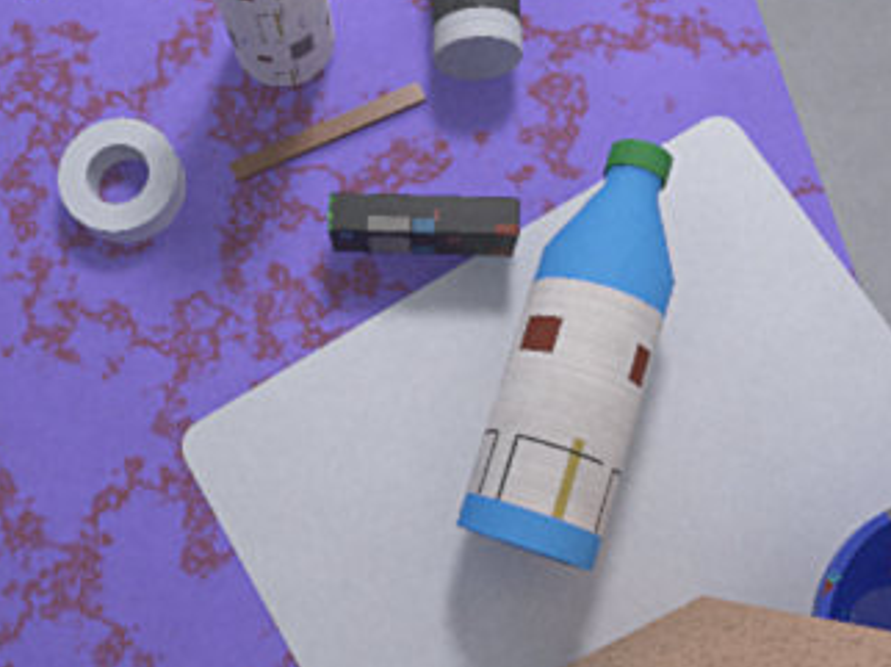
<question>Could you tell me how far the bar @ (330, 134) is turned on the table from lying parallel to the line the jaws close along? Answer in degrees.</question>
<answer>25 deg</answer>
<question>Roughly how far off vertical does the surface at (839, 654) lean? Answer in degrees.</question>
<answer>0 deg</answer>
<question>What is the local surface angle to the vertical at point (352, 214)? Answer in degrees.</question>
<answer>89 deg</answer>
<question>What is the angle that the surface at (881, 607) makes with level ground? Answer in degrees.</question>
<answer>1 deg</answer>
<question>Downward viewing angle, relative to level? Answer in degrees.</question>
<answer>78 deg</answer>
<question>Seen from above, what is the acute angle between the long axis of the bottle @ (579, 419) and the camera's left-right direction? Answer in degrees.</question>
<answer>72 deg</answer>
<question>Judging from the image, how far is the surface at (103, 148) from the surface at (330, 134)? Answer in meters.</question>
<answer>0.114 m</answer>
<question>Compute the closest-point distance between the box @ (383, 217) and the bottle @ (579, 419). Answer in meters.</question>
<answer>0.012 m</answer>
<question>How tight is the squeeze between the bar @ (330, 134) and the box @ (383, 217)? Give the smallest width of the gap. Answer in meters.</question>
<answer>0.038 m</answer>
